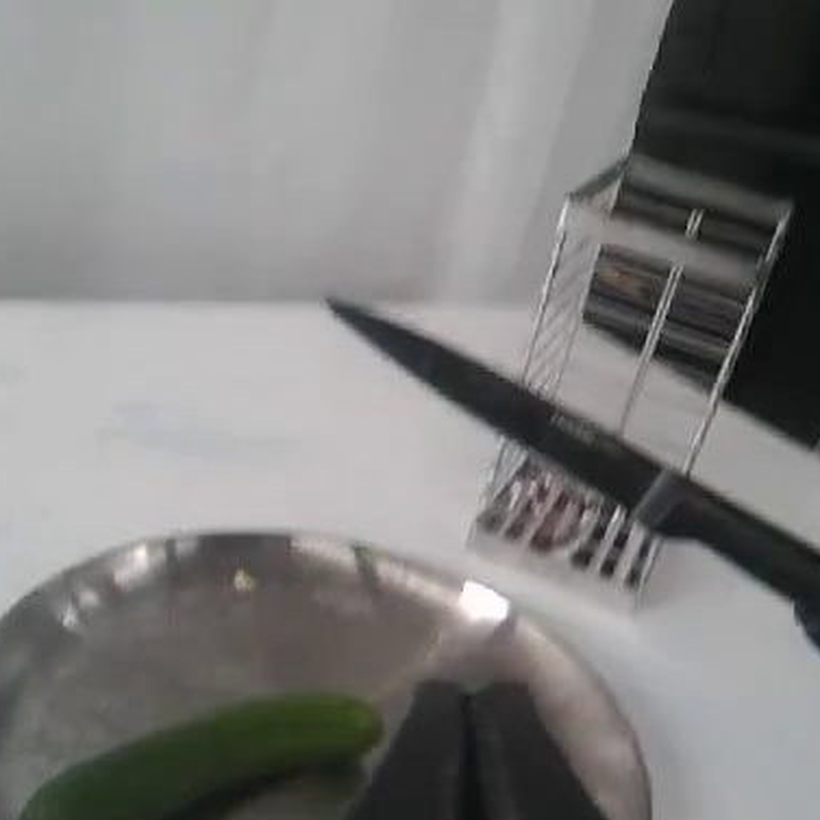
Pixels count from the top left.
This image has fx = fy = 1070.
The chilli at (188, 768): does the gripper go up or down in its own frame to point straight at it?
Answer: down
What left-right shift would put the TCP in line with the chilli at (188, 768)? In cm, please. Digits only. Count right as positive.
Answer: -9.1
